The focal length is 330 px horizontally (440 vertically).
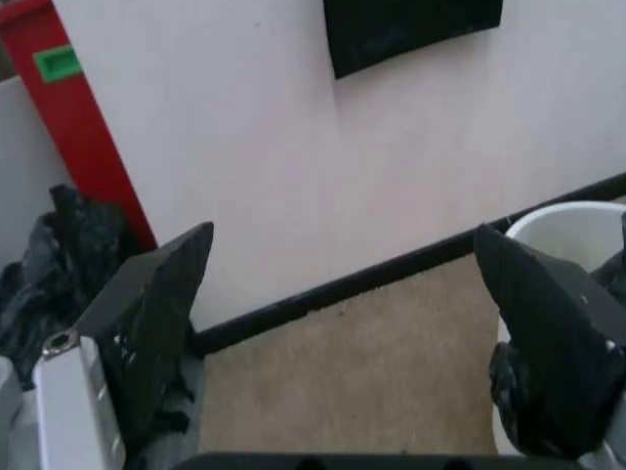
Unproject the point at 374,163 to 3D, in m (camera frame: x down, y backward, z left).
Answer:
(-0.111, -0.685, -0.129)

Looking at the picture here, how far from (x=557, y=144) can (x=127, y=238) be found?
970 millimetres

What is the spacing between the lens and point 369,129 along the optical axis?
64.9 cm

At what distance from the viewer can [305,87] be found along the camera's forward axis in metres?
0.588

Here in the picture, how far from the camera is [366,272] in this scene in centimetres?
80.5

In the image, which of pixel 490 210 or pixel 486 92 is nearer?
pixel 486 92

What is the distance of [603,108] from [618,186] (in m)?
0.212

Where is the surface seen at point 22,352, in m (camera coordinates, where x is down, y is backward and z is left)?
(0.133, -0.496, 0.437)

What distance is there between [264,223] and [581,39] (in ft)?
2.301

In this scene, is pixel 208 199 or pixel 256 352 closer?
pixel 208 199

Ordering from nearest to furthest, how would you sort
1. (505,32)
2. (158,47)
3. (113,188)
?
(158,47)
(505,32)
(113,188)

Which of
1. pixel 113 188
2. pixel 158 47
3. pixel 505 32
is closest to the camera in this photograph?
pixel 158 47

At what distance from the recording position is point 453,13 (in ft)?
1.851

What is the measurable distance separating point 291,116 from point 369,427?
18.01 inches

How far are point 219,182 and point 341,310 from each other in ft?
1.221

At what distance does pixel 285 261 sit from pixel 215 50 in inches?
13.94

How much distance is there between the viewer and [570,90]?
2.307 feet

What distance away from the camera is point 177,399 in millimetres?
691

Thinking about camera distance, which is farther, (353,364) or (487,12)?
(353,364)

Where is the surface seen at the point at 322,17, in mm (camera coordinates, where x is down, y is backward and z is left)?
(-270, -547, -16)

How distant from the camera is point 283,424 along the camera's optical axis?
0.652m

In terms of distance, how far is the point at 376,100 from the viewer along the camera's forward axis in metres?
0.628

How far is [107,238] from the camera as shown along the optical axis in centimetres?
63.7
